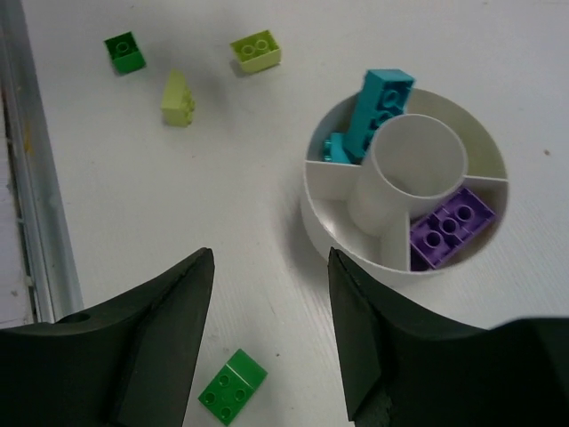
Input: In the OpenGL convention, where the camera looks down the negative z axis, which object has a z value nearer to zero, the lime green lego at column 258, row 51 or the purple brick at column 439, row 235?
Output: the purple brick
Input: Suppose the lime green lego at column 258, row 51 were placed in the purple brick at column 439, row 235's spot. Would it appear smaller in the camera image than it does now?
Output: no
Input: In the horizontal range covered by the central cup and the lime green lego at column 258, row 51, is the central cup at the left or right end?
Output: right
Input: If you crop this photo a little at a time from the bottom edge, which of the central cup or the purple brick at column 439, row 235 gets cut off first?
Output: the purple brick
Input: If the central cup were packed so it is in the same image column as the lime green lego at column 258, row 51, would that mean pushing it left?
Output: yes
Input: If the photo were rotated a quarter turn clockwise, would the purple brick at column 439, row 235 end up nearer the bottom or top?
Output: bottom
